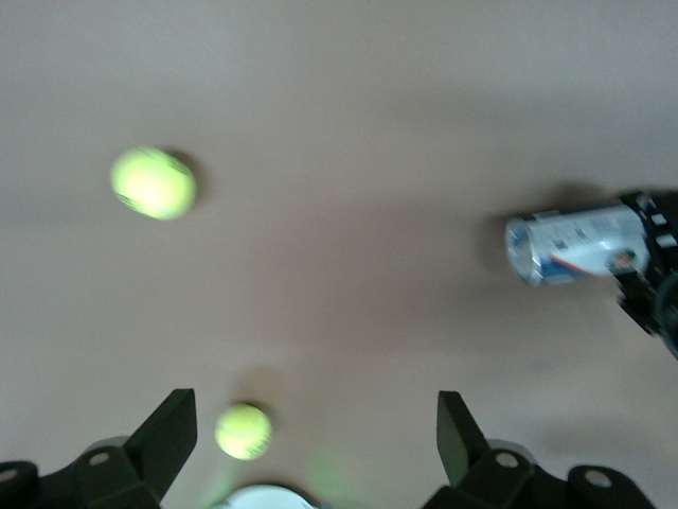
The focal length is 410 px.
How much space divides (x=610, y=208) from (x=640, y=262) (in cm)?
6.2

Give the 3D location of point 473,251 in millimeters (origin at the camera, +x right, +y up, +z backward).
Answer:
(158, 9, -495)

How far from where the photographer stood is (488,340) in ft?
1.805

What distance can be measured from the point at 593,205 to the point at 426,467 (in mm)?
461

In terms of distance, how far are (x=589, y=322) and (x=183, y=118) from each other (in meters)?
0.558

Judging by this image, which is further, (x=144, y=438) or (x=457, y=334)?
(x=457, y=334)

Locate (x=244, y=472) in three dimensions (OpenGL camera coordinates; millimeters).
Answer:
(-157, -341, -652)

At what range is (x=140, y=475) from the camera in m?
0.113

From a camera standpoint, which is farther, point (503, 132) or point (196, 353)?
point (196, 353)

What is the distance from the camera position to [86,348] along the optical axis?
54.3cm

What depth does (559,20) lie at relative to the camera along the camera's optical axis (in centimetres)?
39.5

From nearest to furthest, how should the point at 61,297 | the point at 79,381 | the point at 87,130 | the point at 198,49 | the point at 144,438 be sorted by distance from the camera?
the point at 144,438 → the point at 198,49 → the point at 87,130 → the point at 61,297 → the point at 79,381

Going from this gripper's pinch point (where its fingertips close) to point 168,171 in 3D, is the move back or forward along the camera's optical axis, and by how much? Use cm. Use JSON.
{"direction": "forward", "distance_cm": 23.6}

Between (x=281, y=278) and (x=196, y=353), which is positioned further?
(x=196, y=353)

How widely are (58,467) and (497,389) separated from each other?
68.4 cm

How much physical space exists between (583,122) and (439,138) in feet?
0.508

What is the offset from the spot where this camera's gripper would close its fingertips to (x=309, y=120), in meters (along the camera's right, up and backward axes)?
(-0.024, 0.207, -0.263)

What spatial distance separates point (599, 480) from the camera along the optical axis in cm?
9.4

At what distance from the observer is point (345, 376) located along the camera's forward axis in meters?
0.570

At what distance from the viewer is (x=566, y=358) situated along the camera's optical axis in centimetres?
56.6

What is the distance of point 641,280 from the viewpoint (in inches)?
16.16

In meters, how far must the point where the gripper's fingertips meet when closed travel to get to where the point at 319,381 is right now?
0.424

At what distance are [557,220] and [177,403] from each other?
0.407 m

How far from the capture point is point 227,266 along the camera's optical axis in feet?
1.627

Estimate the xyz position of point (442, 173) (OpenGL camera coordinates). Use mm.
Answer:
(111, 95, -454)

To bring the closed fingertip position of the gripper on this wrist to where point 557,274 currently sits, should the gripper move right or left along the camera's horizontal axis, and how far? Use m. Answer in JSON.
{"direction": "right", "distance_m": 0.232}

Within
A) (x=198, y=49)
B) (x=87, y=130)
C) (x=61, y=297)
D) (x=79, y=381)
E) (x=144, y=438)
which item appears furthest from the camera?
(x=79, y=381)
